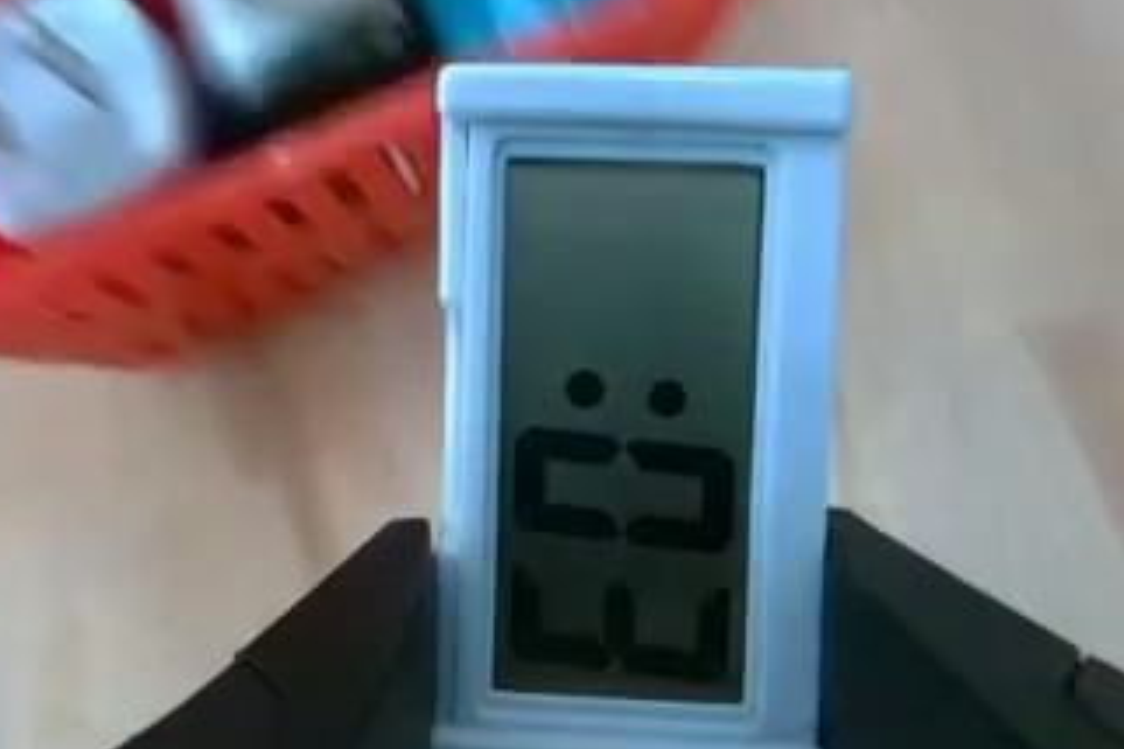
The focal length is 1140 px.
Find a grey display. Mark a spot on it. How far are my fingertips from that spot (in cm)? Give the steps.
Where the fingertips would meet: at (630, 559), depth ≈ 11.0 cm
Grey display: at (635, 232), depth ≈ 9.0 cm
Ahead = object depth - fingertip depth = 9.0 - 11.0 = -2.0 cm
Right of the fingertips ≈ -0.1 cm
Down from the fingertips ≈ -2.9 cm
Total distance = sqrt(ahead^2 + right^2 + down^2) = sqrt((-2.0)^2 + (-0.1)^2 + (-2.9)^2) = 3.5 cm
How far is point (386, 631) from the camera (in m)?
0.08
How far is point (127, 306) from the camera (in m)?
0.12
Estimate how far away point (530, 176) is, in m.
0.09
